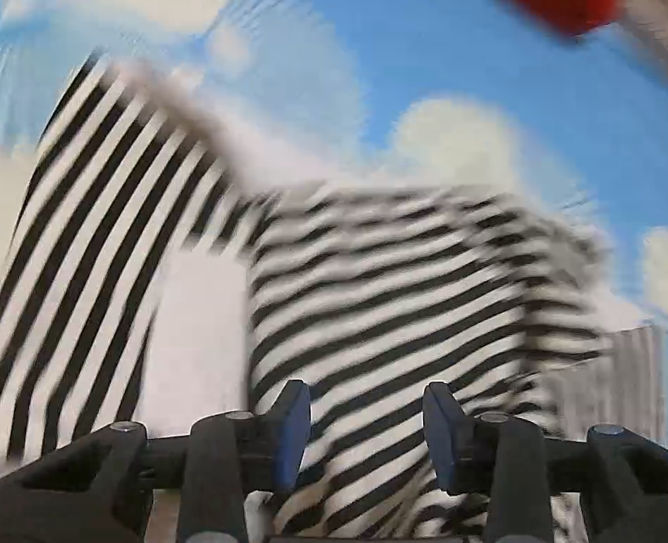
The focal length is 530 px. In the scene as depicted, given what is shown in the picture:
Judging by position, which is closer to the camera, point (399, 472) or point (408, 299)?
point (399, 472)

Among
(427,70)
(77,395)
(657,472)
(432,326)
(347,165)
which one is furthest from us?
(427,70)

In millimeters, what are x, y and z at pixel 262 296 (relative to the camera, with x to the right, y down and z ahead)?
(-41, 14, 303)

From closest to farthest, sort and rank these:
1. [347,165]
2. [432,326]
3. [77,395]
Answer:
[77,395], [432,326], [347,165]

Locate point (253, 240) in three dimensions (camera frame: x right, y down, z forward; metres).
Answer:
(-0.050, -0.019, 0.321)

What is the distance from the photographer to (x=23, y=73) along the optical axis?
1.023 feet

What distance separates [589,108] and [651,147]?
136mm

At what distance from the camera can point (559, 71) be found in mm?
629

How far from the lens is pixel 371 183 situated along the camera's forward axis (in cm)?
38.4

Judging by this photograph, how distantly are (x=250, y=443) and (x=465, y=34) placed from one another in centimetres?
59.2

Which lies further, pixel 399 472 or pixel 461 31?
pixel 461 31

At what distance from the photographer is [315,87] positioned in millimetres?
420

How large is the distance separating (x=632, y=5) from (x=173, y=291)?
1244 mm

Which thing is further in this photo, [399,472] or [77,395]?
[399,472]

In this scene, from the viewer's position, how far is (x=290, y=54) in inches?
16.79

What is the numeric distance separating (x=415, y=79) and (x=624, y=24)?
75.6 centimetres

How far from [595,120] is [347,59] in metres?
0.365

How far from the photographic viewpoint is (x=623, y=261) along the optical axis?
487 millimetres

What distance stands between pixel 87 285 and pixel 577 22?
2.271 ft

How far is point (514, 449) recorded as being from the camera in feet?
0.293

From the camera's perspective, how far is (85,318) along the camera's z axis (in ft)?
0.856

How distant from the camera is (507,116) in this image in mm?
517

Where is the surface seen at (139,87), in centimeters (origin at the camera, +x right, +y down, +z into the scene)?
(-14.3, -13.2, 34.6)
